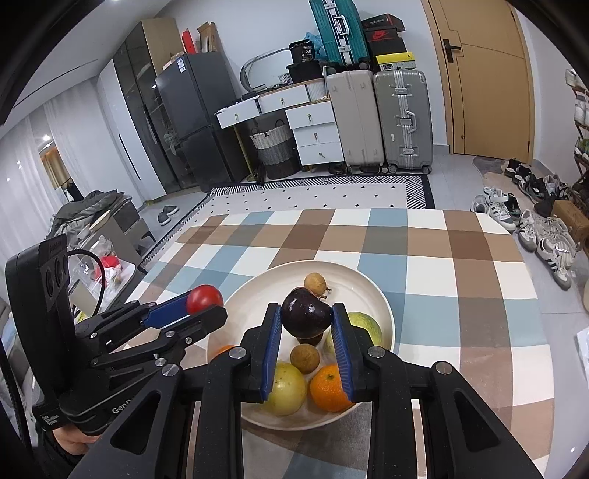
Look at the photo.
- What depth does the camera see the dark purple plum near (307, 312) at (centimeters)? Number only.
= 12.3
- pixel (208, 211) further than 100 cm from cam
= yes
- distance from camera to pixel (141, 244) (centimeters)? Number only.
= 167.2
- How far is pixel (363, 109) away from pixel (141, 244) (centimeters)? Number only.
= 216.7
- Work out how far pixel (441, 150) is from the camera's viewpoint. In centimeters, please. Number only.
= 173.7
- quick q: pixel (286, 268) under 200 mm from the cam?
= no
